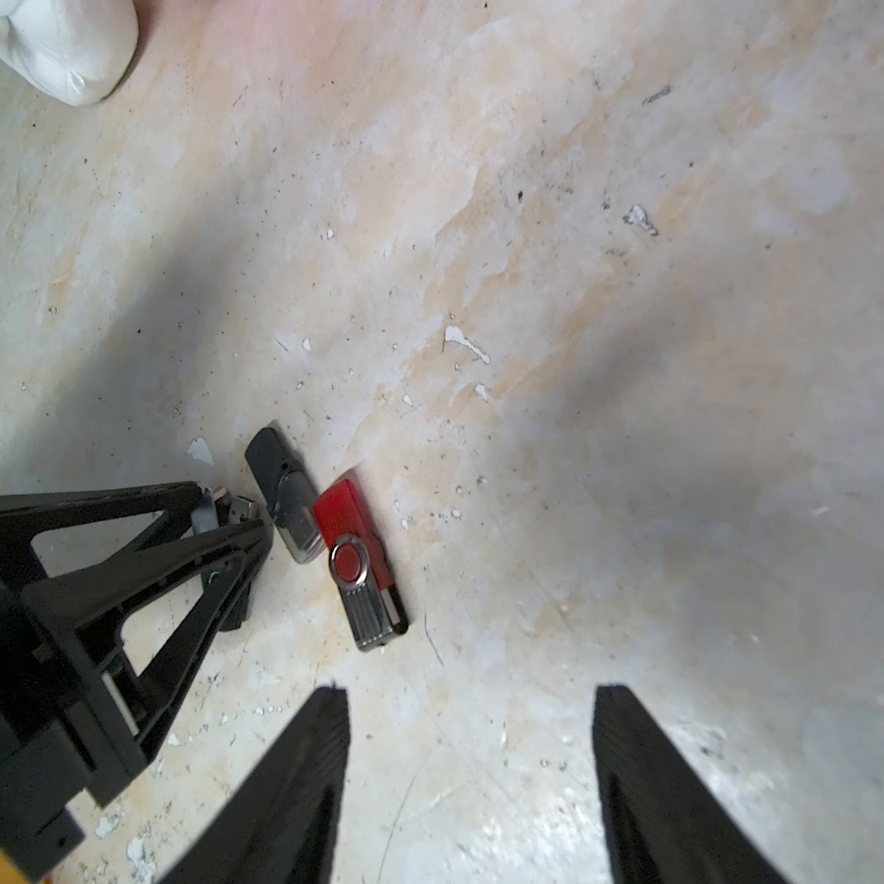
How far are the tips of the gripper jaws from the red drive (cm)? Just the number.
Answer:
8
